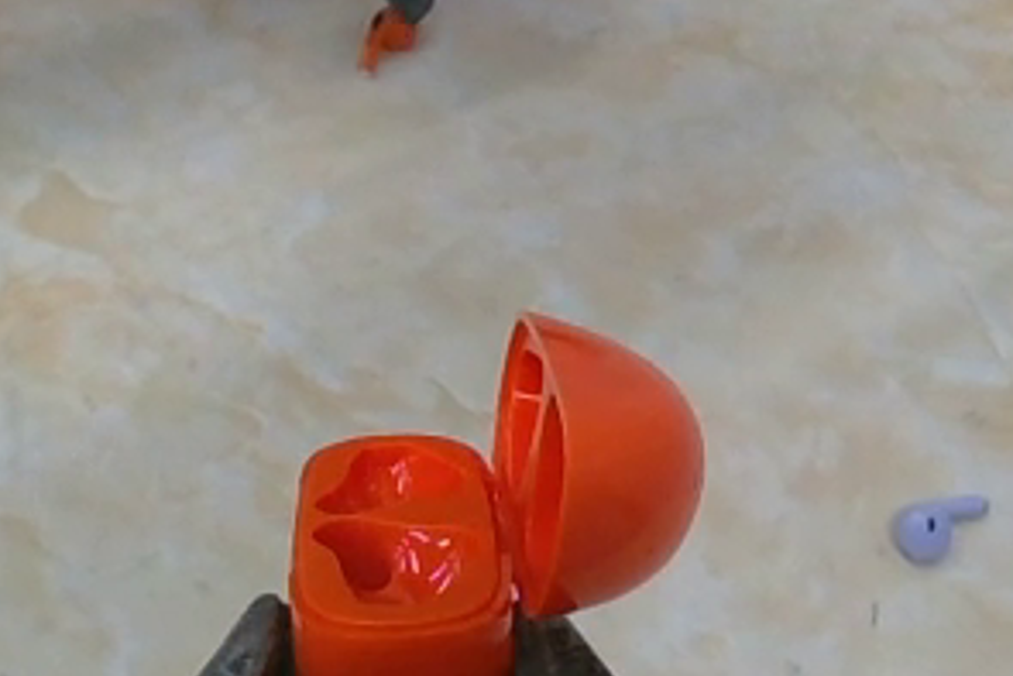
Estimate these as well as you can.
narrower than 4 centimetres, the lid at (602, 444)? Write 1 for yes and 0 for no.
1
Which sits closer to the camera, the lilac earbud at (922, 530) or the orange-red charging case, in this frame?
The orange-red charging case
